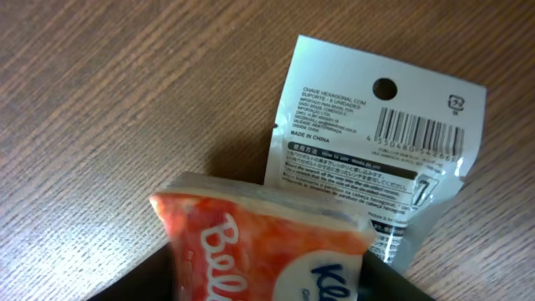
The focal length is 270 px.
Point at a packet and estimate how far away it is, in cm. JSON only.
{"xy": [376, 139], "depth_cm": 11.2}
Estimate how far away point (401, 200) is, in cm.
11.2
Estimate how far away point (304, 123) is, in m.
0.116
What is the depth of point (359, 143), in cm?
11.3
